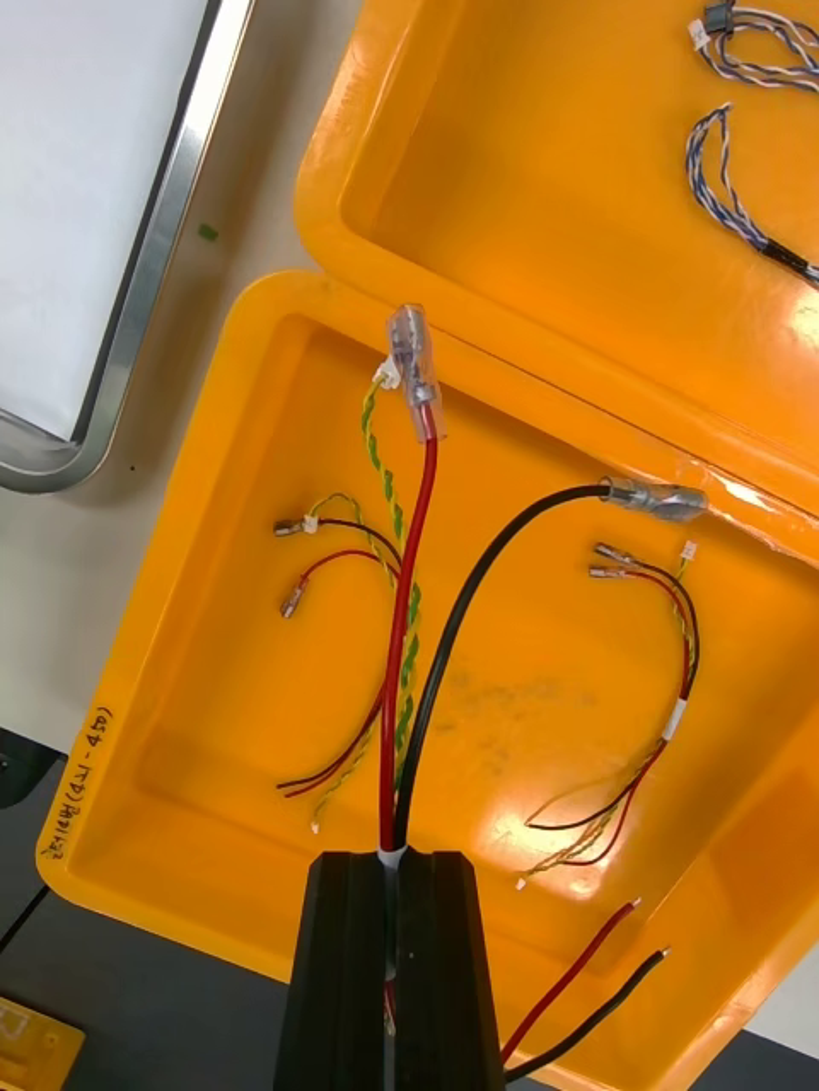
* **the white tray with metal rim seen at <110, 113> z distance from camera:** 26.7 centimetres.
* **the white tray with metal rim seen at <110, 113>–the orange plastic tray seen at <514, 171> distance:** 16.4 centimetres.
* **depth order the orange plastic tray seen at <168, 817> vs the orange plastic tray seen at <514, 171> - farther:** The orange plastic tray seen at <168, 817>.
